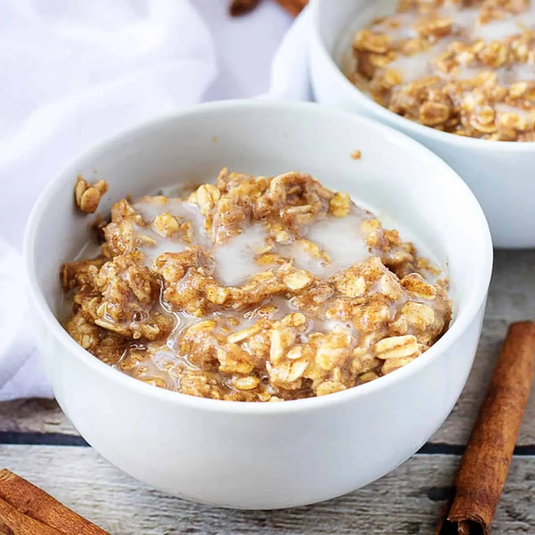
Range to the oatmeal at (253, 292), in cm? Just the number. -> 39.7
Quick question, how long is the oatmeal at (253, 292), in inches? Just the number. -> 4.3
